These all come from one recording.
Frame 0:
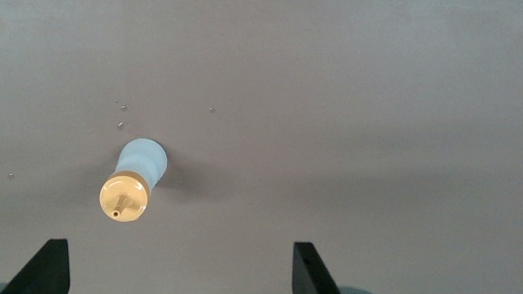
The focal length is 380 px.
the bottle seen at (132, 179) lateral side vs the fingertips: Left.
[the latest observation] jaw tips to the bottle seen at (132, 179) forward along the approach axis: 0.246 meters.
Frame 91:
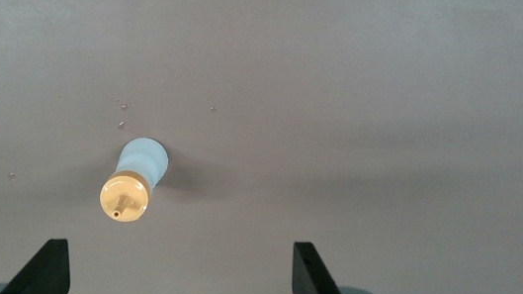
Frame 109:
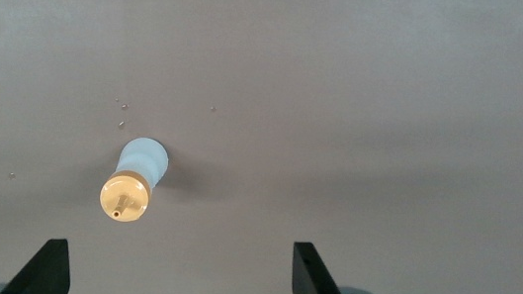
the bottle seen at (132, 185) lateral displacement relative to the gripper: Left: 0.069 meters.
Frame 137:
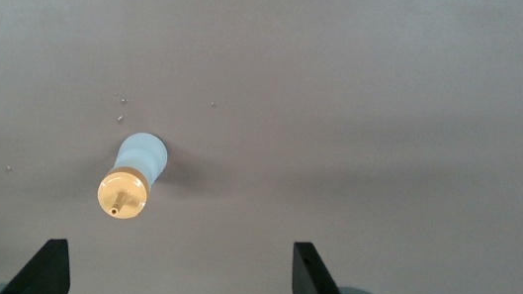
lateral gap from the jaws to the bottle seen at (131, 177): Left: 0.069 meters.
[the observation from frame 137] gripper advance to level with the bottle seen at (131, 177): 0.238 meters.
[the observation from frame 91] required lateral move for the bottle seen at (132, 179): Left.
